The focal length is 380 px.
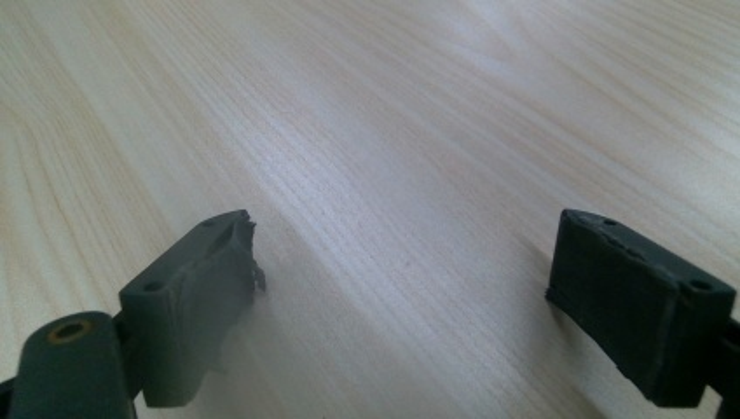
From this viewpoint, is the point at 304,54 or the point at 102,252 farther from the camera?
the point at 304,54

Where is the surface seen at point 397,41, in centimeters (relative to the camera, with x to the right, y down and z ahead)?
(1.1, -6.7, 15.1)

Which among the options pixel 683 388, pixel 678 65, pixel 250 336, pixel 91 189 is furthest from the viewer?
pixel 678 65

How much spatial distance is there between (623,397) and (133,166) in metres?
0.154

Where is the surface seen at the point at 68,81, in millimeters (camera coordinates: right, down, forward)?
(-113, -48, 141)

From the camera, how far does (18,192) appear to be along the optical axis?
118 millimetres

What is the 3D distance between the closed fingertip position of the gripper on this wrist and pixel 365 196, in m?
0.015

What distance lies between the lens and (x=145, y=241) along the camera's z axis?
0.110 m

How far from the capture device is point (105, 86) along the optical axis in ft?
0.458

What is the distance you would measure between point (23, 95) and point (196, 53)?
62 millimetres

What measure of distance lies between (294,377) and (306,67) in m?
0.109

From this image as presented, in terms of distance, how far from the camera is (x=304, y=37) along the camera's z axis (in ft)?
0.499

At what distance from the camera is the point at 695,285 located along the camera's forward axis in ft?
0.198

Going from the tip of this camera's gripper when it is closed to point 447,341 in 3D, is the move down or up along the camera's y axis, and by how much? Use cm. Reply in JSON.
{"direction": "down", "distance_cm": 2.7}

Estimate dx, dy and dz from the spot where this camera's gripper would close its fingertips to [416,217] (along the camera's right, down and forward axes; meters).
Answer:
(0.005, -0.004, 0.001)

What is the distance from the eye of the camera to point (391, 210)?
0.115 metres

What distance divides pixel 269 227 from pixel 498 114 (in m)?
0.087

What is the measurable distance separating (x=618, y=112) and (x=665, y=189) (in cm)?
3.2

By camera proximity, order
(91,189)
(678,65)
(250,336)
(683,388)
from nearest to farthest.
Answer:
(683,388) < (250,336) < (91,189) < (678,65)

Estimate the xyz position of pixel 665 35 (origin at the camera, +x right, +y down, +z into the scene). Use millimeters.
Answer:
(120, -70, 152)

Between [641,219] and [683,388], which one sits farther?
[641,219]

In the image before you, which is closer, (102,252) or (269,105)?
(102,252)

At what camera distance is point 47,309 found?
0.329 ft

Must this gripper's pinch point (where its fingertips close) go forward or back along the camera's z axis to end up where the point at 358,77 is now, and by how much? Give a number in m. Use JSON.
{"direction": "forward", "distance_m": 0.029}

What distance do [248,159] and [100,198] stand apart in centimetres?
4.6

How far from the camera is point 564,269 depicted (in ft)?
0.276

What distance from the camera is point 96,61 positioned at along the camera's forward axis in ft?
0.478
